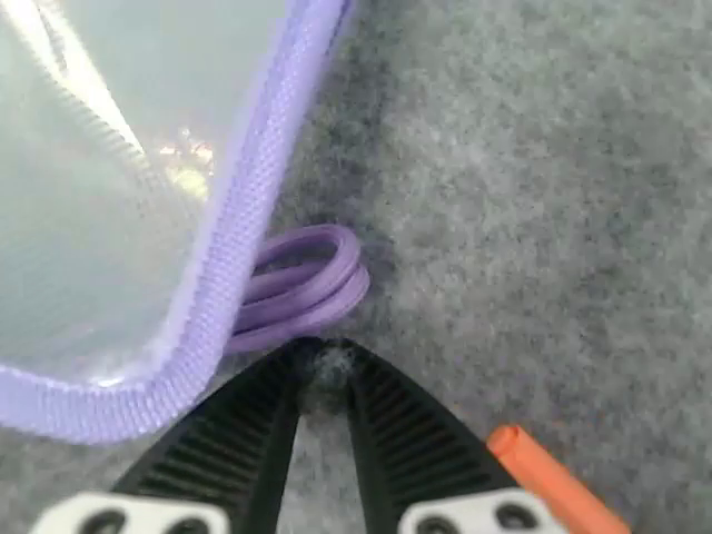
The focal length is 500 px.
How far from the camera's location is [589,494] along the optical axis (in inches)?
5.36

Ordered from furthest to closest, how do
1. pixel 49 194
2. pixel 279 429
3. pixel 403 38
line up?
pixel 403 38 > pixel 49 194 > pixel 279 429

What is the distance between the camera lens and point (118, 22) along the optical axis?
14.8 centimetres

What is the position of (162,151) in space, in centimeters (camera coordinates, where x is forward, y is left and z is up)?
(13.9, 5.7, 3.2)

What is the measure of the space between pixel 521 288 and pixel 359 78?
3.15 inches

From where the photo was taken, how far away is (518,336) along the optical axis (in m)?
0.146

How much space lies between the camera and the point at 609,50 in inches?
6.37

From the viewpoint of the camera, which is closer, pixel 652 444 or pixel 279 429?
pixel 279 429

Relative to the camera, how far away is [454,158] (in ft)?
0.500

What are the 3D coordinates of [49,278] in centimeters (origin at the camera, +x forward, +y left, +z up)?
(13.4, 8.4, -0.3)

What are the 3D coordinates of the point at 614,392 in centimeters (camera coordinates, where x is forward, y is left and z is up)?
(14.6, -7.2, -3.6)

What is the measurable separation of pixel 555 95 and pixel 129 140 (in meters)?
0.128

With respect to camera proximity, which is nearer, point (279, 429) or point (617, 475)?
point (279, 429)

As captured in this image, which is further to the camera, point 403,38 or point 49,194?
point 403,38

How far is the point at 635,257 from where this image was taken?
15.2 cm

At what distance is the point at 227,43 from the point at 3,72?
2.43 inches

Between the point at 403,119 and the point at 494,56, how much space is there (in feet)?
0.120

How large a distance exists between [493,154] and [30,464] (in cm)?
15.4

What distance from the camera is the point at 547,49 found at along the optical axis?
0.525ft

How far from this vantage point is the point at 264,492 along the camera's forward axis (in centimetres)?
8.7

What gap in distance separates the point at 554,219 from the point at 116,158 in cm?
12.7

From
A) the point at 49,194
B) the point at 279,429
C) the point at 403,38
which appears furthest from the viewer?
the point at 403,38

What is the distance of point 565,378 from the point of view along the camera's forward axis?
0.476 feet
